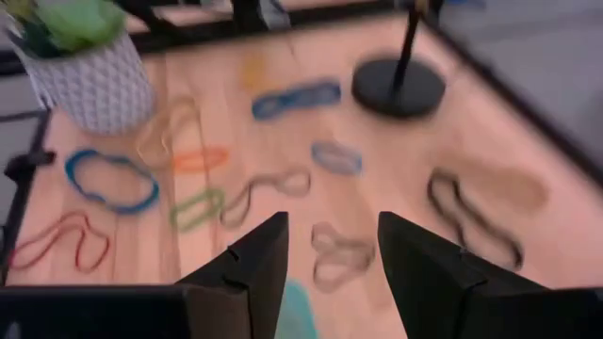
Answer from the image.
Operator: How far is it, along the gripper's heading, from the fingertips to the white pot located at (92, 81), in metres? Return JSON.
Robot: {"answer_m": 0.310}
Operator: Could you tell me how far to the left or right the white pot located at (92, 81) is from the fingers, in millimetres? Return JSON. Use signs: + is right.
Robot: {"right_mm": -283}
